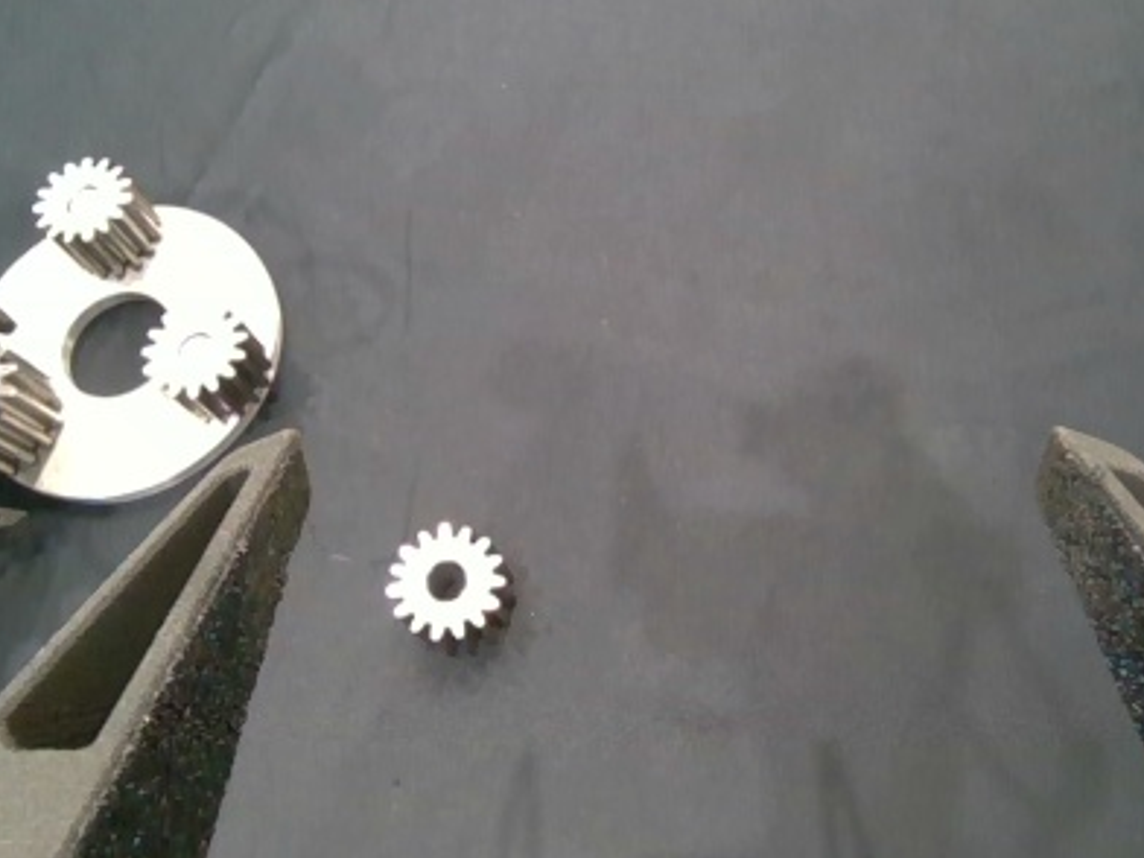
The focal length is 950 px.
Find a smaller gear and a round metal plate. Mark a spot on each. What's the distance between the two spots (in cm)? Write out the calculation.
Smaller gear: at (94, 214), depth ≈ 38.5 cm
Round metal plate: at (135, 445), depth ≈ 38.1 cm
Offset across the image ≈ 9.6 cm
Depth offset = 38.5 - 38.1 = 0.4 cm
Total distance = √(offset across the image² + depth offset²) = √(9.6² + 0.4²) = 9.6 cm
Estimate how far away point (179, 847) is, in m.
0.09
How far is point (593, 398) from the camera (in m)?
0.38
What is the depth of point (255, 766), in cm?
34.5
